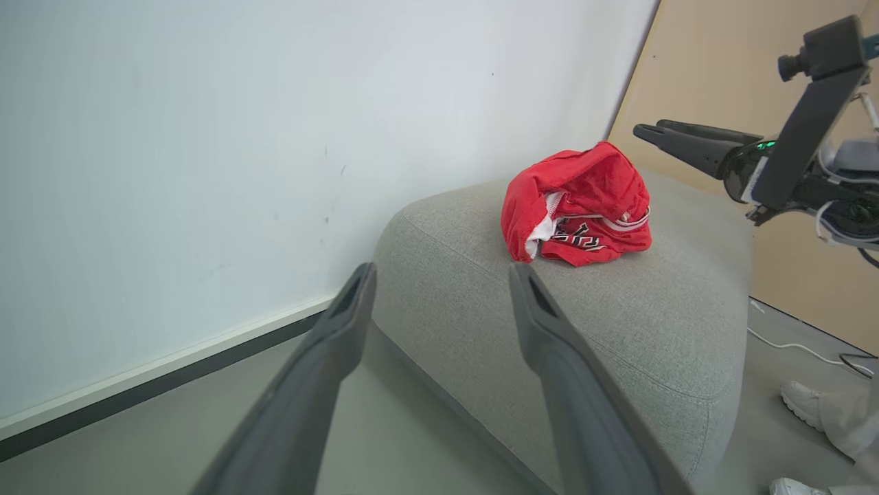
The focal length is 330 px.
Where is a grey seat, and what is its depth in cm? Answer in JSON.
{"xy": [654, 304], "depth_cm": 42.2}
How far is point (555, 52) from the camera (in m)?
0.861
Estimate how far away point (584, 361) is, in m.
0.083
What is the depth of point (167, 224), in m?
0.435
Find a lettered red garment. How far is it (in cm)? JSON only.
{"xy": [578, 198], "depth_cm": 46.4}
